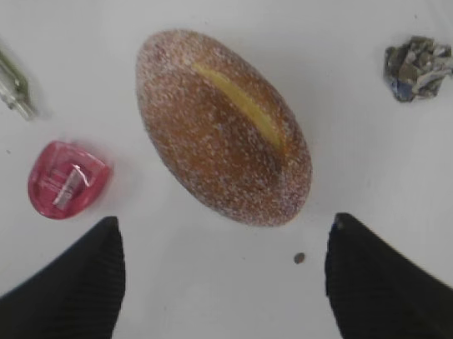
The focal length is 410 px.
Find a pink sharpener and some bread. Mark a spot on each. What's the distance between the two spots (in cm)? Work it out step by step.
Pink sharpener: pixel (67, 180), depth ~ 22.4 cm
Bread: pixel (221, 127), depth ~ 17.2 cm
Offset across the image ~ 8.9 cm
Depth offset = 22.4 - 17.2 = 5.2 cm
Distance = sqrt(offset across the image**2 + depth offset**2) = sqrt(8.9**2 + 5.2**2) = 10.3 cm
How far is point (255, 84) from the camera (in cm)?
17.7
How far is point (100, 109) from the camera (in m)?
0.24
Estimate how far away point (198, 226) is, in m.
0.24
